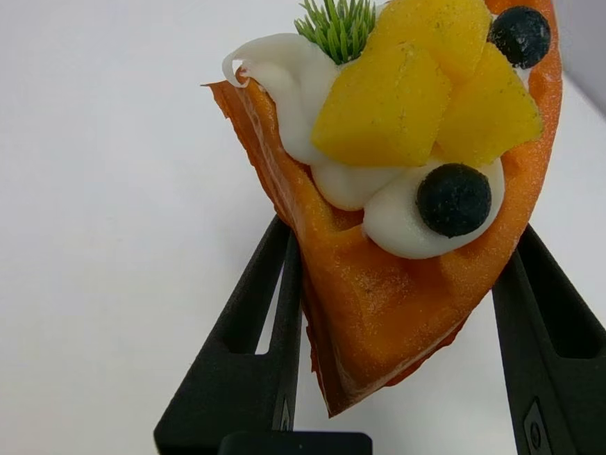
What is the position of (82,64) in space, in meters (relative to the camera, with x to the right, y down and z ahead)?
(-0.132, -0.099, 0.288)

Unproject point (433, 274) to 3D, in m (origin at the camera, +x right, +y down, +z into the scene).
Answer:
(0.027, 0.010, 0.090)

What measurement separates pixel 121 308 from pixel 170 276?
2.7 centimetres

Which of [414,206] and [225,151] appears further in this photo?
[225,151]

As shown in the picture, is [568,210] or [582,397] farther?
[568,210]

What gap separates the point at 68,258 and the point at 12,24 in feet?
0.536

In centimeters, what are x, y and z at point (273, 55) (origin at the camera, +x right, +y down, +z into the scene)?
(-0.6, -3.8, 10.0)

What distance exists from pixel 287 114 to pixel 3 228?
0.203 meters

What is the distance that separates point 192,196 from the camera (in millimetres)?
255

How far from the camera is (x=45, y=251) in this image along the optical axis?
23.4 centimetres

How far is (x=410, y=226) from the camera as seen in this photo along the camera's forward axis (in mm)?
84

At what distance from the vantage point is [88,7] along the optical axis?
309 millimetres

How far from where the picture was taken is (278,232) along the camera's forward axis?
0.115 meters

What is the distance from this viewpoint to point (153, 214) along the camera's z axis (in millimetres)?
248

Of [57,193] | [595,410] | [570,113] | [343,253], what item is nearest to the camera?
[595,410]

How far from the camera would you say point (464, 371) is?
8.85 inches

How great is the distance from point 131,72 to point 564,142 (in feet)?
0.940

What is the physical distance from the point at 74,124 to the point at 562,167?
11.90 inches

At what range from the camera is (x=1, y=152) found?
0.839 ft

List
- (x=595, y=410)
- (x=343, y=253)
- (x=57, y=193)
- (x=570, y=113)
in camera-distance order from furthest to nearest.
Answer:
1. (x=570, y=113)
2. (x=57, y=193)
3. (x=343, y=253)
4. (x=595, y=410)

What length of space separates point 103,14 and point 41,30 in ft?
0.123

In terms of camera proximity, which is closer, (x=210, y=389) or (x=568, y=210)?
(x=210, y=389)

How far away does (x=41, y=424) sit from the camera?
7.93 inches
